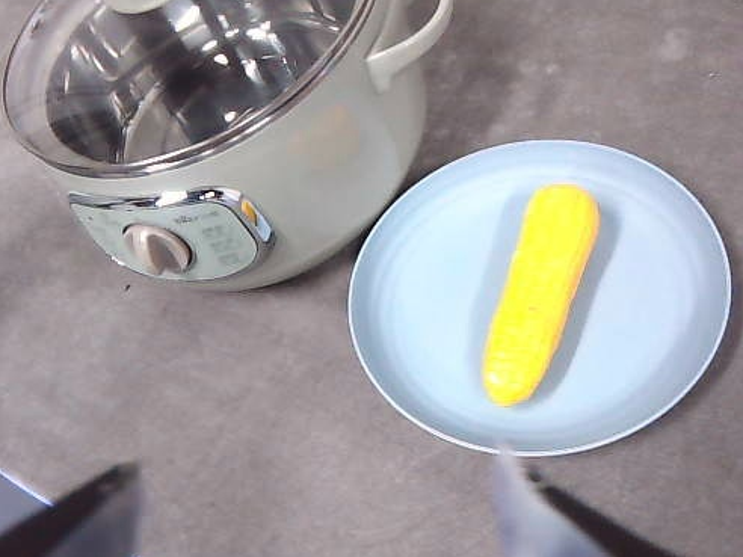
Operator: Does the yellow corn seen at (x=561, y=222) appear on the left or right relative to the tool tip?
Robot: right
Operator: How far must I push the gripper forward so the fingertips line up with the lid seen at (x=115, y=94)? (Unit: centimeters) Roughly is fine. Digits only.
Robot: 38
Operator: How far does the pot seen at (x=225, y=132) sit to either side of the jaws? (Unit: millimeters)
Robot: 47 left
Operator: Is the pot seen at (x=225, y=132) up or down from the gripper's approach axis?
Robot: up
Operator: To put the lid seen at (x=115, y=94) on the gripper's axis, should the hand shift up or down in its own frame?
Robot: up
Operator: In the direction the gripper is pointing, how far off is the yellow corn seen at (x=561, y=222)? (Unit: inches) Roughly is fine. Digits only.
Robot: 10
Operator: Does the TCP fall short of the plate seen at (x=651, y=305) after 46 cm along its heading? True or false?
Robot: False.
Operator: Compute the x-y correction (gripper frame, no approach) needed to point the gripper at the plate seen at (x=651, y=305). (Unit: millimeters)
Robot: 177 right, 41 down
